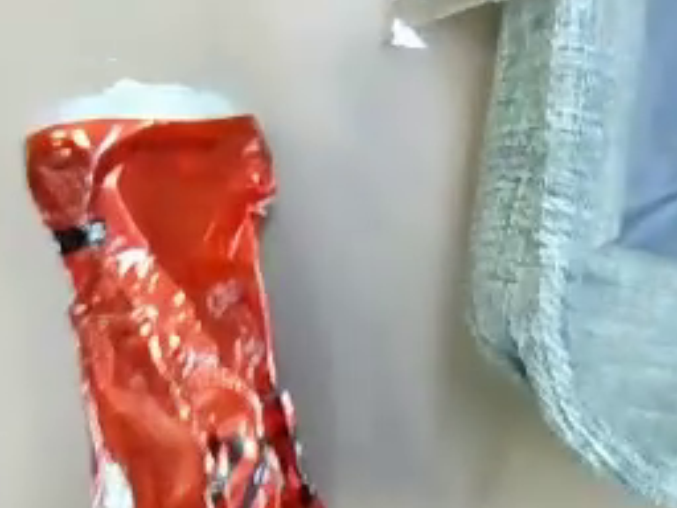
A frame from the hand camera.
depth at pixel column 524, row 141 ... 0.178 metres.
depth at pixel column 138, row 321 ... 0.198 metres.
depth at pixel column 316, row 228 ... 0.240 metres.
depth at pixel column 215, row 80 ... 0.240 metres.
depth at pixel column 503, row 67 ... 0.215 metres.
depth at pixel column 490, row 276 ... 0.214 metres.
